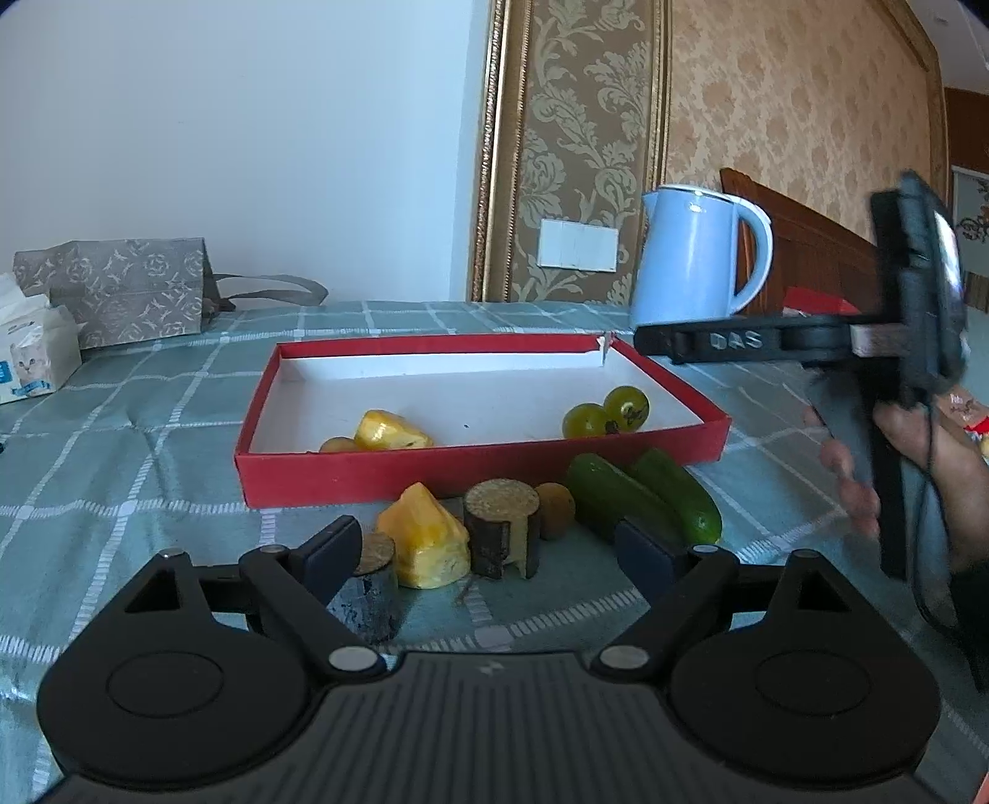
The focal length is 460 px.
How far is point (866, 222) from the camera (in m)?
1.25
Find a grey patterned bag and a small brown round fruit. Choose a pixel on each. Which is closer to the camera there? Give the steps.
Grey patterned bag: at (128, 291), depth: about 40.7 cm
Small brown round fruit: at (557, 509), depth: about 21.7 cm
Comparison: 21.7 < 40.7
Answer: small brown round fruit
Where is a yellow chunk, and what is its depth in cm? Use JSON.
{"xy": [427, 534], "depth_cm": 18.2}
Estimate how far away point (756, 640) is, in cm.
5.7
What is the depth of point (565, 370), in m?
0.44
